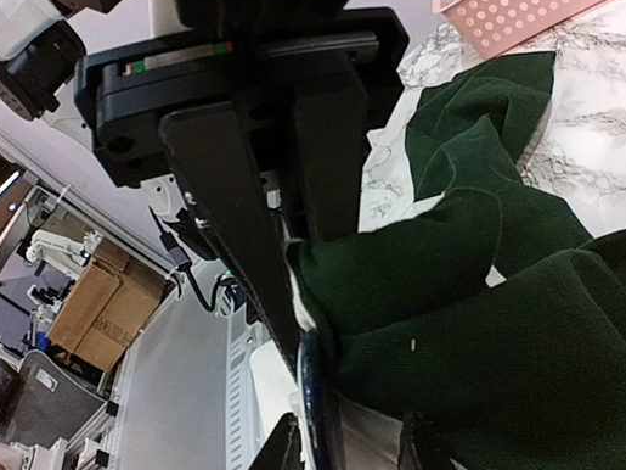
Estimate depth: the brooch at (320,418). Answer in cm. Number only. 8
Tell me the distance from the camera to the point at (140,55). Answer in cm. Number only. 10
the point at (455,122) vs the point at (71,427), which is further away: point at (71,427)
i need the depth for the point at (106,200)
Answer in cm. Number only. 71
